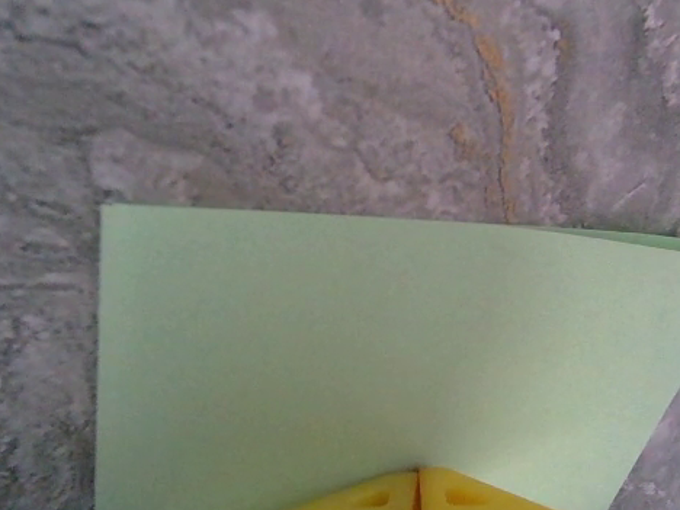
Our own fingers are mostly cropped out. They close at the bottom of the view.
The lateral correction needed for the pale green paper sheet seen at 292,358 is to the left.
